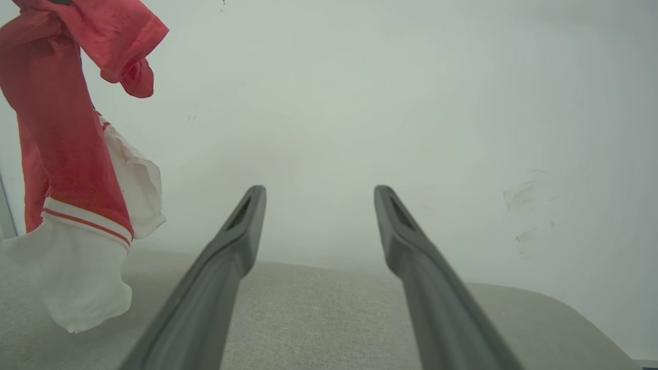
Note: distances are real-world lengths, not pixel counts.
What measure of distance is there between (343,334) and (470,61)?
20.83 inches

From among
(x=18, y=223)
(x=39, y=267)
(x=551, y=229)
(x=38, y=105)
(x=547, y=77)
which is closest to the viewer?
(x=38, y=105)

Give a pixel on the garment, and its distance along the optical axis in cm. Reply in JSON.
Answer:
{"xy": [66, 164], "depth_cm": 24.6}

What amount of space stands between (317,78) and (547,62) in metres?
0.44

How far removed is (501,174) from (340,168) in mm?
335

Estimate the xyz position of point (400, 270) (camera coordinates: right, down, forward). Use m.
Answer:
(0.021, 0.026, 0.083)

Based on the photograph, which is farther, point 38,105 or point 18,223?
point 18,223

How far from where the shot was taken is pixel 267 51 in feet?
1.83

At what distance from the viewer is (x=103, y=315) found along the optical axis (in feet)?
0.94

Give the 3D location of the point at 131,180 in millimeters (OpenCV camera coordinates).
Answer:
(-233, -5, 305)

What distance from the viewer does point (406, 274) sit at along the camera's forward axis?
0.260 ft

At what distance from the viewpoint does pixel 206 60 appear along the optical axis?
0.57 meters

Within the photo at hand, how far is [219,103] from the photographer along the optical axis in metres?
0.59

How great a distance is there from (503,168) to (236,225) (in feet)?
2.03

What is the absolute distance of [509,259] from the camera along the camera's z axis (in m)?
0.62

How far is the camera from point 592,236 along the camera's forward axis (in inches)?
23.03

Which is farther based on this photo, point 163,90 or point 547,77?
point 163,90

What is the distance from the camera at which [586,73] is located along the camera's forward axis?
50.7 cm
